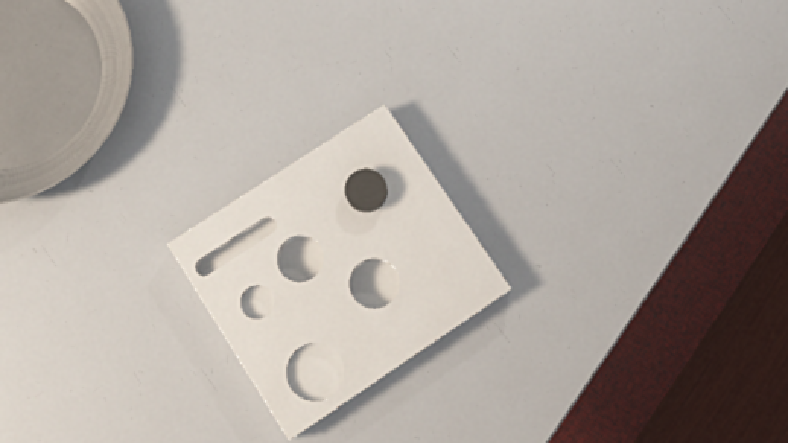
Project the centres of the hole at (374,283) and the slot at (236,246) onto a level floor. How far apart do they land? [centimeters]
10.4
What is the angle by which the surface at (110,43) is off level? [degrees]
29
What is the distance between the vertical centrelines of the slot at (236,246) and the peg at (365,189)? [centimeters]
10.2
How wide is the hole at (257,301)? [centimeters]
2.5
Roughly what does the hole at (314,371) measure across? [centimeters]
4.1
